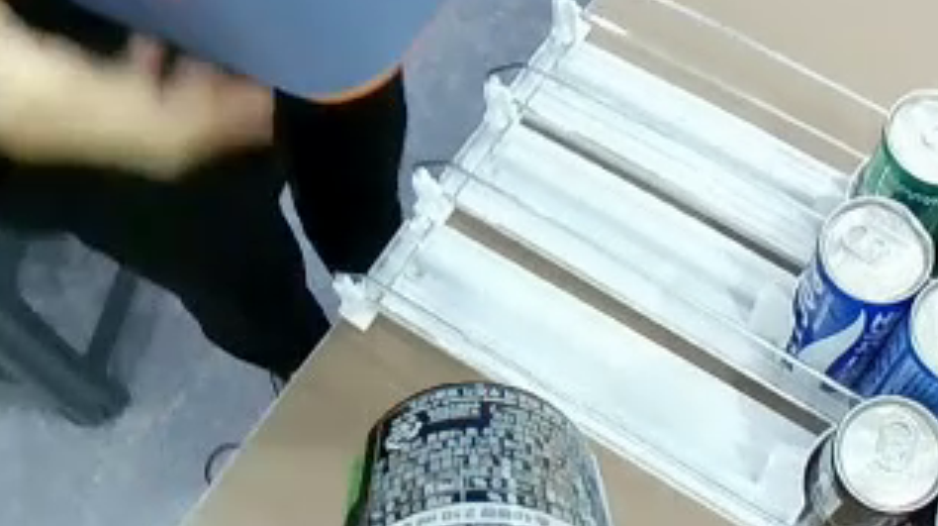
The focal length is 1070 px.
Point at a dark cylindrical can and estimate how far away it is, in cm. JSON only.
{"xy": [883, 465], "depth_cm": 43.6}
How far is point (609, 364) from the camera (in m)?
0.59
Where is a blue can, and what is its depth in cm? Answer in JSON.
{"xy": [871, 268], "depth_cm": 44.7}
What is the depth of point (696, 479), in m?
0.56
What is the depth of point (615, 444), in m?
0.57
